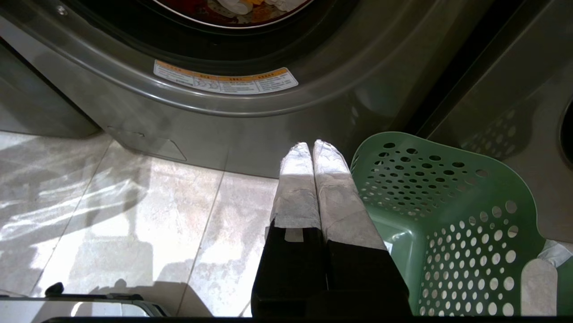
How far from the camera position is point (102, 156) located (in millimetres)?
774

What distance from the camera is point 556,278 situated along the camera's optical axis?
34.8 centimetres

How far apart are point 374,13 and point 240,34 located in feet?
0.758

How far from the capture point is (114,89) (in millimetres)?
499

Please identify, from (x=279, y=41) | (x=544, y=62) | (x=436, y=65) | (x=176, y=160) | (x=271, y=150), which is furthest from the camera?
(x=176, y=160)

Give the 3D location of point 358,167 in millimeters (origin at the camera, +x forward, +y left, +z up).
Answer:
(558, -134, -9)

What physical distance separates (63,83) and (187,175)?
0.328 meters

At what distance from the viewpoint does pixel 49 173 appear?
75.2cm

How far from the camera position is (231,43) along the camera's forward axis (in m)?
0.470

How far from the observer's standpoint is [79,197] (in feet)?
2.391

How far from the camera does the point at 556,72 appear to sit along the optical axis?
31.7 cm

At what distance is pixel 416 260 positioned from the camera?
0.670 metres

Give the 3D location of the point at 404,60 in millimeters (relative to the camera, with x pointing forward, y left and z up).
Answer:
(367, -146, 128)

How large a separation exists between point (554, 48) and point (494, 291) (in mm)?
338

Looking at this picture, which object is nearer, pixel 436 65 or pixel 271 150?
pixel 436 65

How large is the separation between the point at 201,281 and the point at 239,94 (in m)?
0.430

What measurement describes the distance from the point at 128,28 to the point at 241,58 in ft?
0.559

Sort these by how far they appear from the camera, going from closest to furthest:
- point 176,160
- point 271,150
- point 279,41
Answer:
point 279,41, point 271,150, point 176,160

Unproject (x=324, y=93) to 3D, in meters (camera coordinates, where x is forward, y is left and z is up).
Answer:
(0.443, -0.055, 0.104)

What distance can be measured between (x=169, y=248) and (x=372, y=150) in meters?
0.511

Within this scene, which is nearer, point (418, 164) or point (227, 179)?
point (418, 164)

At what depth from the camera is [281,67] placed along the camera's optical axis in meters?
0.442

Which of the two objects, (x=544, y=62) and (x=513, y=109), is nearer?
(x=544, y=62)
